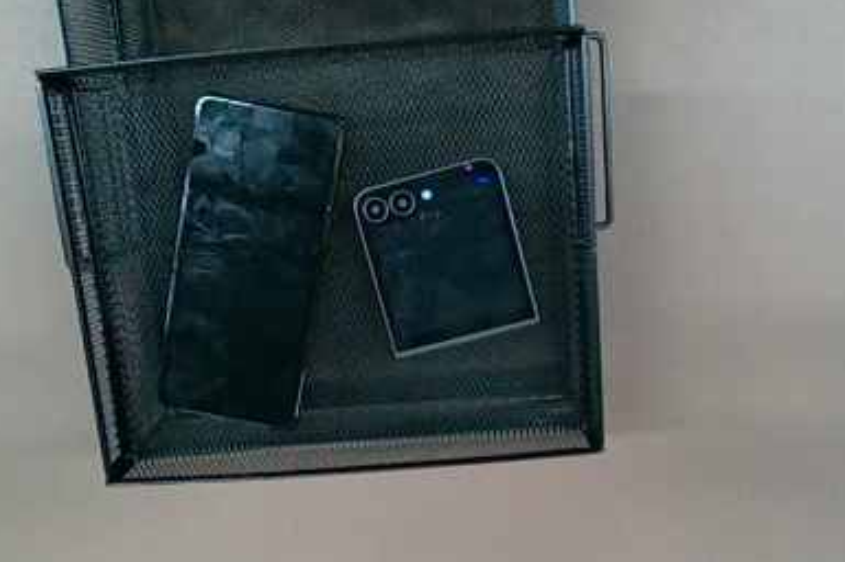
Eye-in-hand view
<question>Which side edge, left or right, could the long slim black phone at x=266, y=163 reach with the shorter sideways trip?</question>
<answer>Left.</answer>
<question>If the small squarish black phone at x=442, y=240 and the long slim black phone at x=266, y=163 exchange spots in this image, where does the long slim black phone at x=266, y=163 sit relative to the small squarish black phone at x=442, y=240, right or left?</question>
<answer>Right.</answer>
